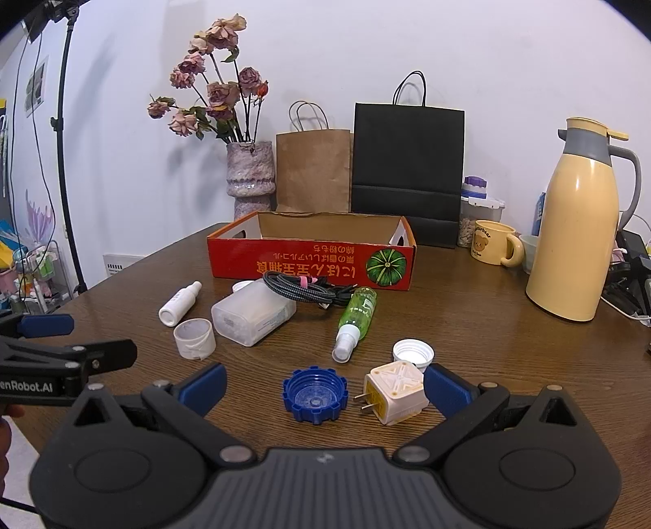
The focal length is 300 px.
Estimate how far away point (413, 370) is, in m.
0.239
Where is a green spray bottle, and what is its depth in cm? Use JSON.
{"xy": [356, 320], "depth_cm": 32.2}
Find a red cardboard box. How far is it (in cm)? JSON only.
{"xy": [311, 263], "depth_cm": 44.8}
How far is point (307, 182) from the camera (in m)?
0.734
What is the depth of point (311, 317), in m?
0.377
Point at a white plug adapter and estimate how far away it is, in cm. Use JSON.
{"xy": [397, 393], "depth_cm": 21.4}
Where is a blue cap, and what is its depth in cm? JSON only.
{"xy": [315, 395], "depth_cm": 24.2}
